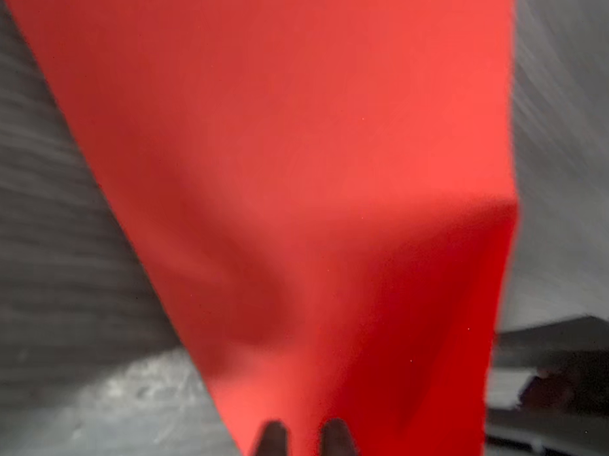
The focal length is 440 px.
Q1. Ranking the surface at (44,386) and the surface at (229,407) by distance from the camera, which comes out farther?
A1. surface at (229,407)

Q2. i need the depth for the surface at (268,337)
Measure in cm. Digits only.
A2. 11.3

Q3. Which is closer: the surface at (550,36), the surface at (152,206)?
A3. surface at (152,206)

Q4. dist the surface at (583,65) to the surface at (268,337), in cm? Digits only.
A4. 17.5

